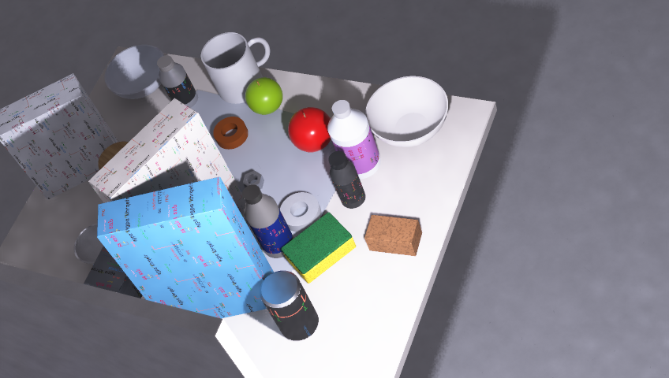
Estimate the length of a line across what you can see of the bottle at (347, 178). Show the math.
Actual span ≈ 4.4 cm
Edge pixels: (333, 184), (357, 174)
Apparent span = √((357 - 333)² + (184 - 174)²) = 26 px
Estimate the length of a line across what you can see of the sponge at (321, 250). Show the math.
Actual span ≈ 7.5 cm
Edge pixels: (305, 230), (332, 264)
Apparent span = √((332 - 305)² + (264 - 230)²) = 43 px
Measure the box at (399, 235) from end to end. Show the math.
Actual span ≈ 8.9 cm
Edge pixels: (366, 231), (420, 238)
Apparent span = √((420 - 366)² + (238 - 231)²) = 54 px
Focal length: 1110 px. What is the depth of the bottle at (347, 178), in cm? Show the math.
Distance = focal length · actual span / apparent span = 1110 · 4.4 / 26 = 187.8 cm
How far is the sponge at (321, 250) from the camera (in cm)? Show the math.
Distance = focal length · actual span / apparent span = 1110 · 7.5 / 43 = 193.6 cm
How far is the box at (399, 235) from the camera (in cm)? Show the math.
Distance = focal length · actual span / apparent span = 1110 · 8.9 / 54 = 182.9 cm
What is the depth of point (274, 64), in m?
3.299
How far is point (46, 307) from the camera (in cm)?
126.5
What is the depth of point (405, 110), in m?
2.004
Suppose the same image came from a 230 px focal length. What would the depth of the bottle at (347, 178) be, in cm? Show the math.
Distance = focal length · actual span / apparent span = 230 · 4.4 / 26 = 38.9 cm
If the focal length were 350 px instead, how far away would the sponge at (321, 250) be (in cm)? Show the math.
Distance = focal length · actual span / apparent span = 350 · 7.5 / 43 = 61.0 cm
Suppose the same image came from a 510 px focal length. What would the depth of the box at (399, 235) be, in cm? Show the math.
Distance = focal length · actual span / apparent span = 510 · 8.9 / 54 = 84.1 cm
